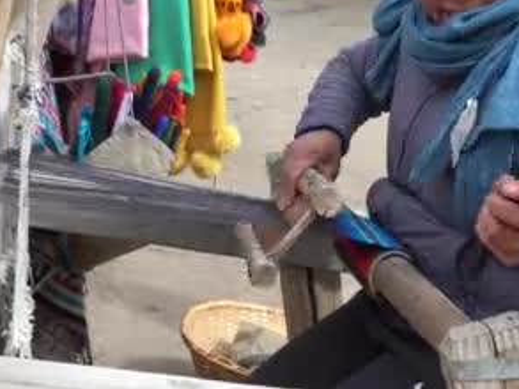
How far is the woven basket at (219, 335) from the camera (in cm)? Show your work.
Edge pixels: (181, 337), (286, 337)
True span ≈ 37.0 cm
Span in pixels = 286 − 181 = 105 px
Focal length ≈ 970 px
Depth = focal length × true span / span in pixels = 970 × 37.0 / 105 = 341.8 cm
